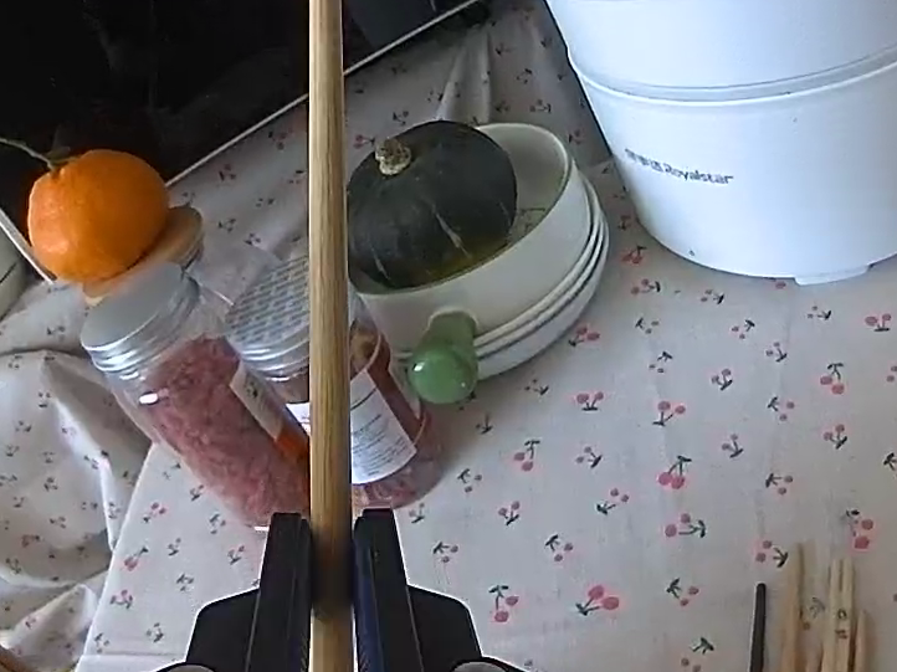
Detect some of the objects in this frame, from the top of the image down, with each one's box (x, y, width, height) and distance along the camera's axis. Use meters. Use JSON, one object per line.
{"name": "dark green pumpkin", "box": [347, 120, 170, 169], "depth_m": 0.374}
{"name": "white bowl", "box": [360, 123, 234, 230], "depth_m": 0.355}
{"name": "orange pumpkin", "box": [27, 149, 142, 133], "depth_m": 0.390}
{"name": "glass jar", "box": [227, 253, 214, 256], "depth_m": 0.351}
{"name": "glass jar", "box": [81, 261, 228, 267], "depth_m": 0.316}

